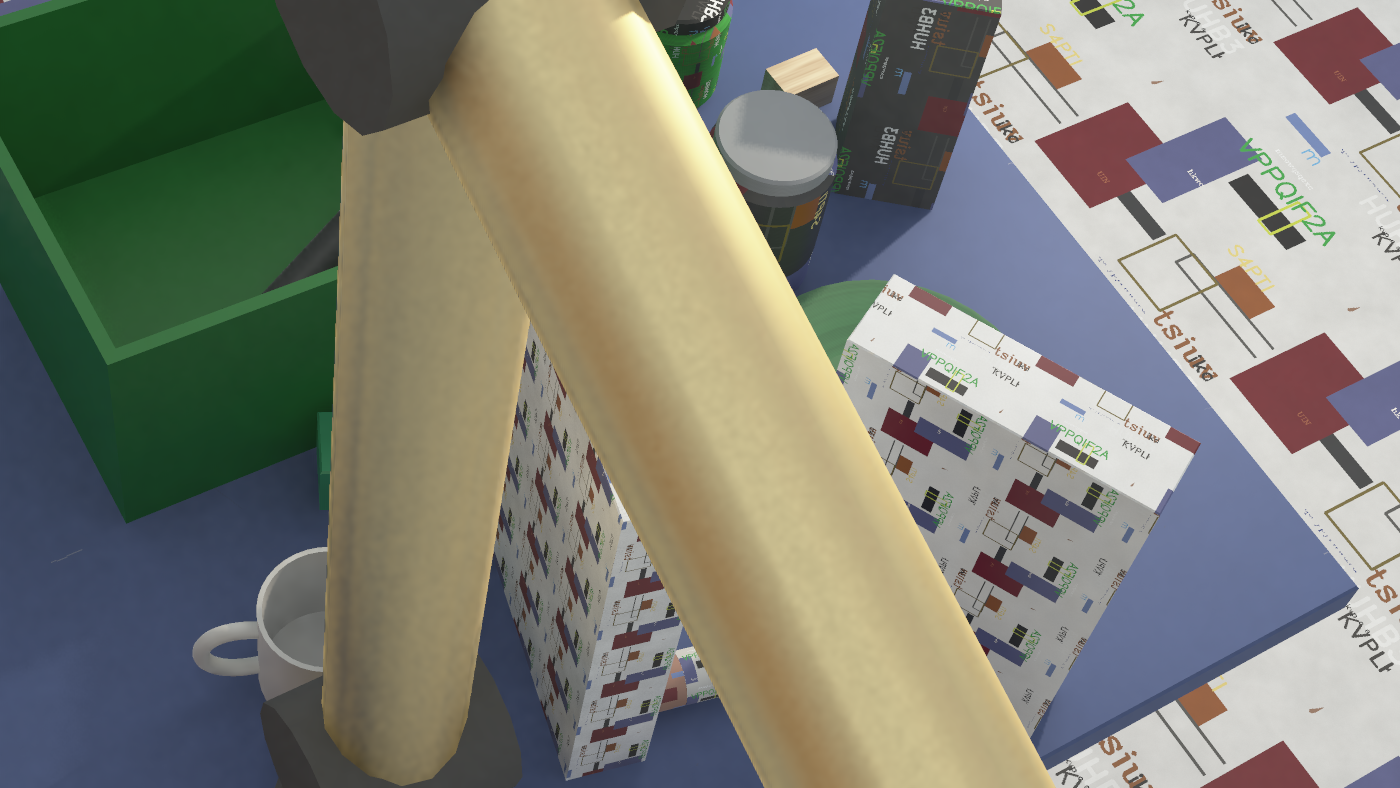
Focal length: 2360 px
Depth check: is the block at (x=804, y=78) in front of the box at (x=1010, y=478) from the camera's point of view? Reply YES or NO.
NO

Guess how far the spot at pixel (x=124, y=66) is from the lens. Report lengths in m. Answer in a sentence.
The estimated depth of the spot at pixel (x=124, y=66) from the camera is 1.49m.

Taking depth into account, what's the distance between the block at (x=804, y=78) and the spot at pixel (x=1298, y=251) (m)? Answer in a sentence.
The actual distance between the block at (x=804, y=78) and the spot at pixel (x=1298, y=251) is close to 1.06m.

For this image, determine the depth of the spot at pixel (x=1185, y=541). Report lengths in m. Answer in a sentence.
Looking through the camera, the spot at pixel (x=1185, y=541) is about 1.53m away.

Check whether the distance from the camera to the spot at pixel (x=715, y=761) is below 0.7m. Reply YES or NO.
NO

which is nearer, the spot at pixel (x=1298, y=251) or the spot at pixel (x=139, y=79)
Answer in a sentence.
Looking at the spot at pixel (x=1298, y=251) and the spot at pixel (x=139, y=79), the camera sits closer to the spot at pixel (x=139, y=79).

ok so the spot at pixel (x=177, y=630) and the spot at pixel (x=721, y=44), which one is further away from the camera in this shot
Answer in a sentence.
Of the spot at pixel (x=177, y=630) and the spot at pixel (x=721, y=44), the more remote from the camera is the spot at pixel (x=721, y=44).

